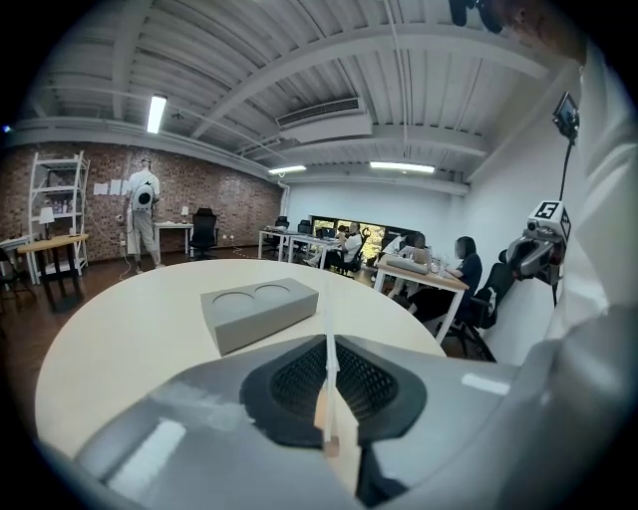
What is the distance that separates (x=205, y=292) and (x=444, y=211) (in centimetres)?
437.8

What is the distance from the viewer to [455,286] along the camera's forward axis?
929mm

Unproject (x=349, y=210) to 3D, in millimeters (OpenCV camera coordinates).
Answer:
(749, -1403, 4161)

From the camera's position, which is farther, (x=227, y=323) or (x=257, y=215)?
(x=257, y=215)

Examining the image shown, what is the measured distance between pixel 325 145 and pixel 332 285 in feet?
9.48

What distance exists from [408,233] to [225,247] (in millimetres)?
4850

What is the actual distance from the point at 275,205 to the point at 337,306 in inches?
199.93

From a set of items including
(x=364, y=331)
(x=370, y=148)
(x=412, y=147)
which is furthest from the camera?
(x=370, y=148)

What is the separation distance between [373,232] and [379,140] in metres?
2.44

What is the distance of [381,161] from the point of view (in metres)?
2.27

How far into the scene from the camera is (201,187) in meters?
2.76

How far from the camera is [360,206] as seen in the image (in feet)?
13.13

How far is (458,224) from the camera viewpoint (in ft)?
9.36

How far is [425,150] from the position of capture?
218.0 centimetres

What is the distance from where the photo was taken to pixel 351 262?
2498mm

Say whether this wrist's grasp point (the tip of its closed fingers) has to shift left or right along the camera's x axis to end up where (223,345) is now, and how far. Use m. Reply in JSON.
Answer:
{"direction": "left", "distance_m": 0.160}

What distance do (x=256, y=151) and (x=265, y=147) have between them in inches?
33.07

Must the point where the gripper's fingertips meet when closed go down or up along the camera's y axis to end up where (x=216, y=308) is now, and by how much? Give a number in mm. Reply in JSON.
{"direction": "down", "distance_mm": 30}

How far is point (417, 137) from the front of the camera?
5.442ft

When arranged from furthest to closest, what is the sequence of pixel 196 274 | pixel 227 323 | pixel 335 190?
pixel 335 190 > pixel 196 274 > pixel 227 323

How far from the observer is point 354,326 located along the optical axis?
353mm

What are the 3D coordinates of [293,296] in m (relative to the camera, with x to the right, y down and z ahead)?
(-0.063, 0.079, 0.313)

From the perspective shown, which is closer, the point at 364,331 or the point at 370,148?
the point at 364,331

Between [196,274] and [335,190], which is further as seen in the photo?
[335,190]

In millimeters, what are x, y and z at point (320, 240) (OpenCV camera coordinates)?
(-47, -337, 2647)

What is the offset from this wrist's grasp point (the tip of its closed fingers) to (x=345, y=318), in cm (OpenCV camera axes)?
(5.1, 10.3, 27.3)

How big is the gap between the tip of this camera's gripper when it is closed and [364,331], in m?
0.27
